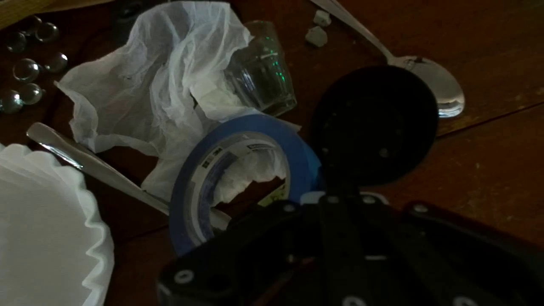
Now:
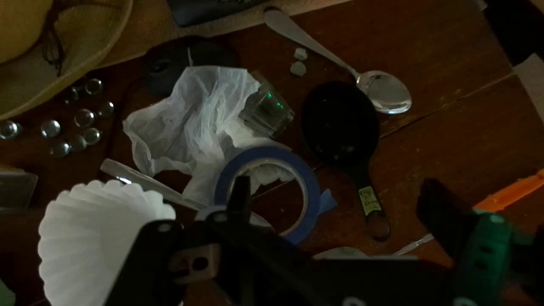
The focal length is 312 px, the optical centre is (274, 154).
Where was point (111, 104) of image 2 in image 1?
[64, 57]
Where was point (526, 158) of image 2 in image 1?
out of view
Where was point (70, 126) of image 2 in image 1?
[7, 78]
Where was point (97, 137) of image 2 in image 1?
[37, 96]
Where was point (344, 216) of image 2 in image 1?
hidden
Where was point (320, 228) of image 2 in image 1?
hidden
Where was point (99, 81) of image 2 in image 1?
[54, 27]
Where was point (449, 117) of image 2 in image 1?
[526, 124]
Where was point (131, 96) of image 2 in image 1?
[92, 49]
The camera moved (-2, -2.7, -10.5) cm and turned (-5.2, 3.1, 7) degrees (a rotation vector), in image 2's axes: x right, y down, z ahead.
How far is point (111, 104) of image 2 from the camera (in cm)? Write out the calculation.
Same point in image 1: (64, 57)
Lens distortion: small
Corrected for the turn = (64, 57) rotated by (5.2, -3.1, -7) degrees = (19, 50)
Parallax in x = 19 - 111 = -92 px
Pixels from centre = 19 - 274 = -255 px
Depth = (focal length * move right - pixels from centre * move ahead) / parallax = (312 * (-2) - (-255) * (-10.5)) / (-92) = (-624 - 2677.5) / (-92) = -3301.5 / (-92) = 35.9 cm
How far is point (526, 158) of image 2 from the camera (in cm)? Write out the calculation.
Same point in image 1: out of view, so can't triangulate
Depth by eye ~ 35.5 cm
